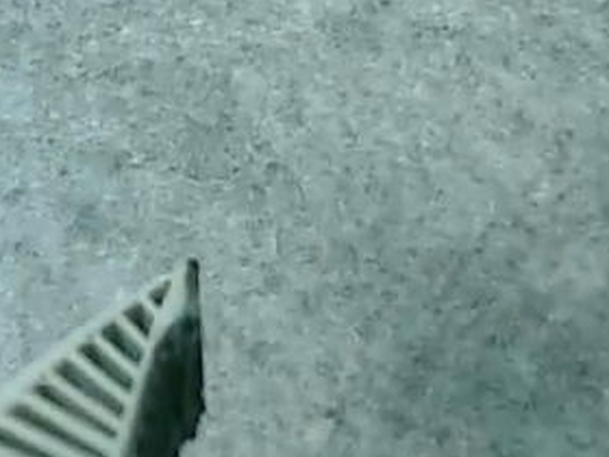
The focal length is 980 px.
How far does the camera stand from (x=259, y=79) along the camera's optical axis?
21.3 centimetres

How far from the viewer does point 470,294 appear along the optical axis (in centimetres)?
20.8

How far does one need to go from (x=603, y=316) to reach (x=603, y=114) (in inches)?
1.72

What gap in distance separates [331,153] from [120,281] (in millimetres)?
52

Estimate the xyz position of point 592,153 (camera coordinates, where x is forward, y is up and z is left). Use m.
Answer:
(0.213, 0.016, -0.063)

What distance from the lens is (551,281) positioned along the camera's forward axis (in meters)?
0.209

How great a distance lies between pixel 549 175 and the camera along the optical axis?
0.212 m

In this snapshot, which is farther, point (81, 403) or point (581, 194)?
point (581, 194)

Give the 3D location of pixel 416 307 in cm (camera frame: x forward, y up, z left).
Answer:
(20.8, -1.6, -2.3)

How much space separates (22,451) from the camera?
92 millimetres

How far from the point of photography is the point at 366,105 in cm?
21.3

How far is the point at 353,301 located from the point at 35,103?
0.080 metres

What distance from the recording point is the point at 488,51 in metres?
0.215

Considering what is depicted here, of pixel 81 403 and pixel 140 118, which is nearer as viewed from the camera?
pixel 81 403

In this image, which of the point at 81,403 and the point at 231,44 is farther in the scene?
the point at 231,44

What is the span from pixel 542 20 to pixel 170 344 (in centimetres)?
14.0

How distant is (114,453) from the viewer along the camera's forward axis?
0.305 feet

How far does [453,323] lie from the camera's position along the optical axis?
0.207 meters

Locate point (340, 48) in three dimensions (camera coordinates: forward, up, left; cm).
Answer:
(21.4, 4.0, -0.8)

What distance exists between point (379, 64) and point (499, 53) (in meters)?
0.027

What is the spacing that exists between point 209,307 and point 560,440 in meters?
0.076
